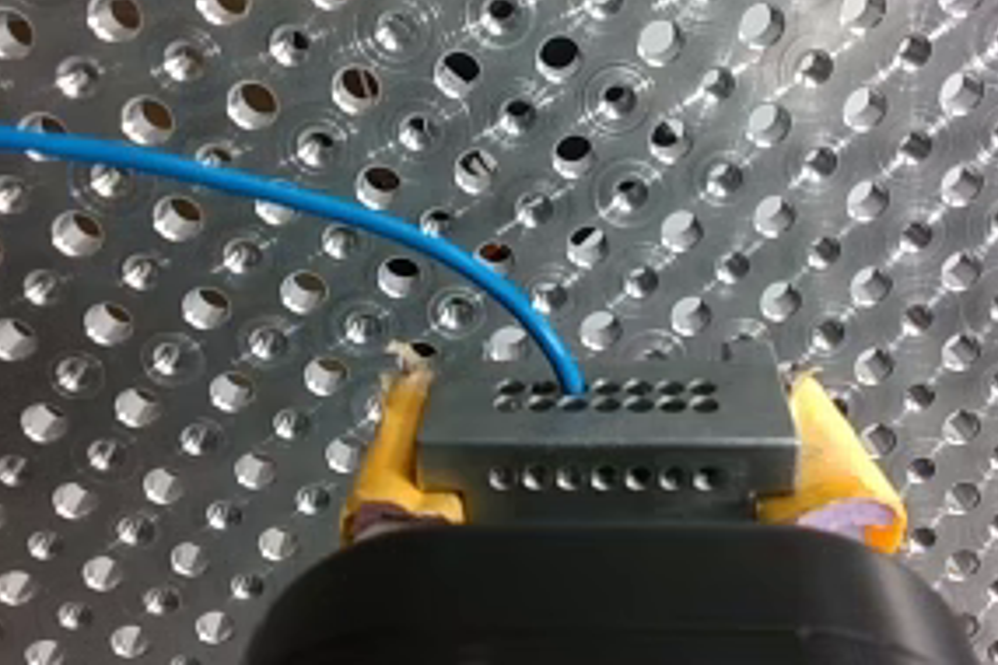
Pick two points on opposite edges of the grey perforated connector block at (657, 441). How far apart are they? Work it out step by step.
Physical size ≈ 4.2 cm
Opposite edges: (421, 441), (796, 441)
Size in pixels = 796 - 421 = 375 px
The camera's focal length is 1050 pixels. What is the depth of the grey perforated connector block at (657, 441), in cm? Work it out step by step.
Distance = focal length · physical size / size in pixels = 1050 · 4.2 / 375 = 11.8 cm
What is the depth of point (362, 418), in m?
0.232
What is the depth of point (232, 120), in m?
0.205
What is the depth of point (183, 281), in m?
0.216
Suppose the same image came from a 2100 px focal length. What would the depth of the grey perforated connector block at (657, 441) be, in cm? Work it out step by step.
Distance = focal length · physical size / size in pixels = 2100 · 4.2 / 375 = 23.5 cm
